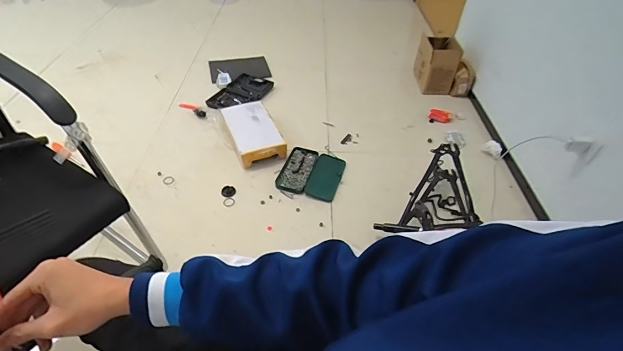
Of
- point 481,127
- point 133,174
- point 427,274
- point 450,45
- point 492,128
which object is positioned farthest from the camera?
point 450,45

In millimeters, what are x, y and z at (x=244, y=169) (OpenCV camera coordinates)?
(-282, -24, 1485)

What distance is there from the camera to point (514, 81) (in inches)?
43.76

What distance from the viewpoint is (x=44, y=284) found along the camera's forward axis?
0.363m

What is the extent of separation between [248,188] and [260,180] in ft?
0.186

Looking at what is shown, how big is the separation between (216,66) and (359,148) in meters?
1.045

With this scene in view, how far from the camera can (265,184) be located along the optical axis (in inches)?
55.90

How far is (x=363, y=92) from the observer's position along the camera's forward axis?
1841mm

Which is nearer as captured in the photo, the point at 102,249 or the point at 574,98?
the point at 574,98

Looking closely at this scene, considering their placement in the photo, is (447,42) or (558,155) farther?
(447,42)

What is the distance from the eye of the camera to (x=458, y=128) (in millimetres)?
1740

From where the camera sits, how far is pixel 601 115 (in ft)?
3.380

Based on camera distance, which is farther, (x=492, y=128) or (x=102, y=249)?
(x=492, y=128)

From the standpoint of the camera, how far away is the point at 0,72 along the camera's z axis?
2.343 feet

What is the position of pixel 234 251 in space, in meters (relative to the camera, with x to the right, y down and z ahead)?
(-0.264, 0.262, 1.210)

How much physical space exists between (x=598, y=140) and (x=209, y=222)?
1.319 metres

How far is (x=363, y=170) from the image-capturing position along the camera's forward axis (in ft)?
4.872

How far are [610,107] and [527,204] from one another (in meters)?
0.490

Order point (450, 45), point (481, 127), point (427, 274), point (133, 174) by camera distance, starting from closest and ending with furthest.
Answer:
point (427, 274), point (133, 174), point (481, 127), point (450, 45)

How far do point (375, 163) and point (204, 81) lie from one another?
1042 millimetres

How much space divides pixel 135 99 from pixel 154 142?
0.272 meters

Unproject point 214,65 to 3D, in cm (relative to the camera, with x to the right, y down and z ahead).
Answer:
(-57.0, -64.4, 206.6)

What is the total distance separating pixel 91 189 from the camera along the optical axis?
0.772 meters
